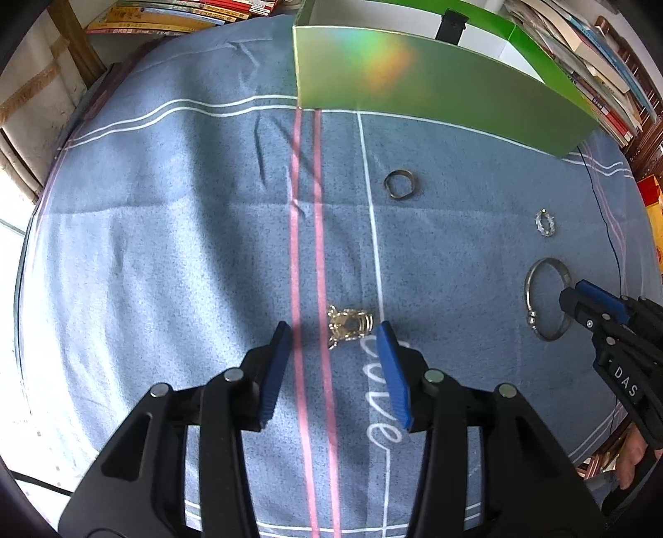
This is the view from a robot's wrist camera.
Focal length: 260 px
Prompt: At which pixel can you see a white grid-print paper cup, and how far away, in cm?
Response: Not in view

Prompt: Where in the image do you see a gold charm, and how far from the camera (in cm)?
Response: (349,325), 13 cm

